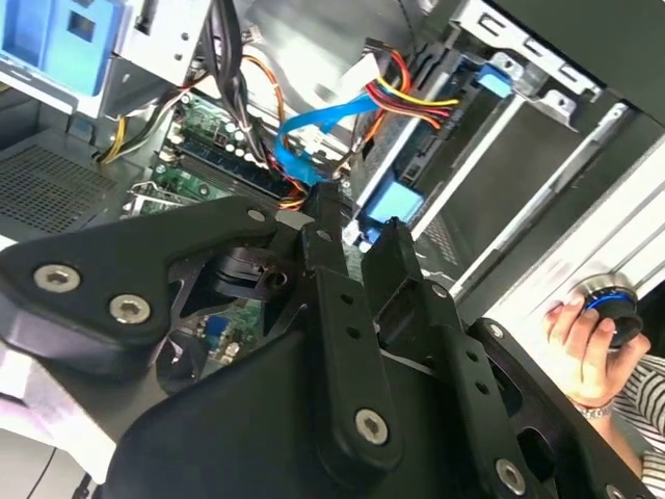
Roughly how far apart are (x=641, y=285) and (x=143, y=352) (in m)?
0.55

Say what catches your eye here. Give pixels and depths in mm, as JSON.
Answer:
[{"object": "round knob", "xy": [613, 304], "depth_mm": 433}]

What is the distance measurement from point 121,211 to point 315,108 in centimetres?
19.7

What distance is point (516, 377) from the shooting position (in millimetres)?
104

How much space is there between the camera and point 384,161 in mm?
239

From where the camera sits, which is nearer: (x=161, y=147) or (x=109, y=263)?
(x=109, y=263)

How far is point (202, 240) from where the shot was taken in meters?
0.09

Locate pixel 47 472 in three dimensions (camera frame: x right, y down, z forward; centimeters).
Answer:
(-84.5, 67.1, 121.6)

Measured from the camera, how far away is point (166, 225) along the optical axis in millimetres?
88

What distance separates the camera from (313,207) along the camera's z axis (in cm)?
14.1

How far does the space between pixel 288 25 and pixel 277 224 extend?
0.908 ft

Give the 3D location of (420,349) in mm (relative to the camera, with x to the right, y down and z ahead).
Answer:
(22, 25, 102)

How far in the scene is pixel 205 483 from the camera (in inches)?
2.06

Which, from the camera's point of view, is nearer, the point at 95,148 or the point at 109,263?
the point at 109,263

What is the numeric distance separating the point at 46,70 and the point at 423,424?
22.4cm

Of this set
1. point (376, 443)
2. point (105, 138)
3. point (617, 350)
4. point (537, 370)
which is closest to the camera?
point (376, 443)

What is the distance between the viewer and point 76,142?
372 mm

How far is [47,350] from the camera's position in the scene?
62mm
